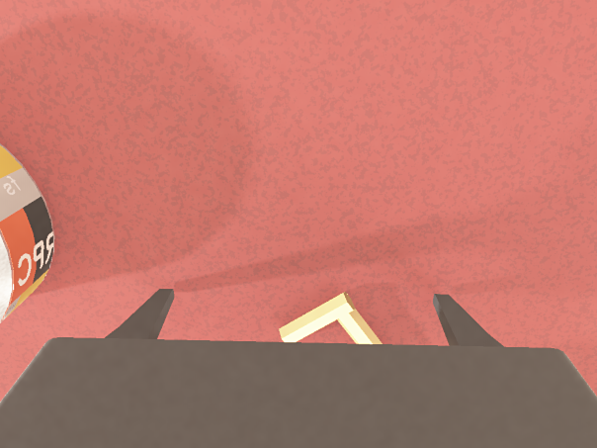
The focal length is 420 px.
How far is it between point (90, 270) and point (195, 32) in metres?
0.10

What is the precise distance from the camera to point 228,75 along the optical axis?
143 mm

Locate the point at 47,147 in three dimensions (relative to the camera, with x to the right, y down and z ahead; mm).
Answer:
(-92, -28, 153)

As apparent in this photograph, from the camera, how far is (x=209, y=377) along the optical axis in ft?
0.32

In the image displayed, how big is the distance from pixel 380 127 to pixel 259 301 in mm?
87

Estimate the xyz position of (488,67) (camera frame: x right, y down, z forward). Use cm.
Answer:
(6.3, -5.2, 14.2)

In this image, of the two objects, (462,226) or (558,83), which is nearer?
(558,83)

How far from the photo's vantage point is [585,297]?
0.18m

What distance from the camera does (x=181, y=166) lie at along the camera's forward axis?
0.512ft

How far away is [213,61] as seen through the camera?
141 mm

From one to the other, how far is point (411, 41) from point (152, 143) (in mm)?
96

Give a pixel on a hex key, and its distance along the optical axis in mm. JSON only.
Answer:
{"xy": [326, 314], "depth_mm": 173}

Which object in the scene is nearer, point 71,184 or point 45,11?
point 45,11

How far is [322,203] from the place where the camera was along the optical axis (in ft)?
0.53

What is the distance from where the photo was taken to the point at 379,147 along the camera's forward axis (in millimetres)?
153

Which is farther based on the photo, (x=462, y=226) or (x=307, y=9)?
(x=462, y=226)

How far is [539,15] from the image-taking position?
13.5 cm

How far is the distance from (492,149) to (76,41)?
147 mm
